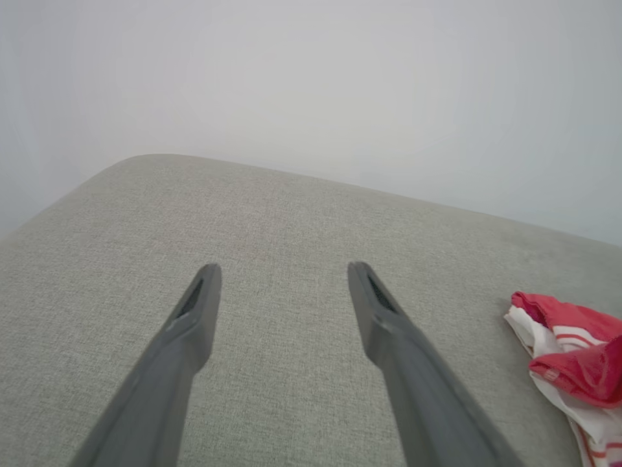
Pixel <518, 376> sits 236 millimeters from the camera.
A string stretched from pixel <533, 321> to pixel <118, 198> would measure 422 millimeters.
Seen from the camera, pixel <496, 330> lies at a depth of 261 millimeters.
The vector from pixel <518, 376> to pixel <496, 330> has a length of 36 millimeters.
Straight-line distance, pixel <260, 344> to pixel <256, 351>: 6 millimeters.
The depth at pixel <533, 321> is 255 millimeters.
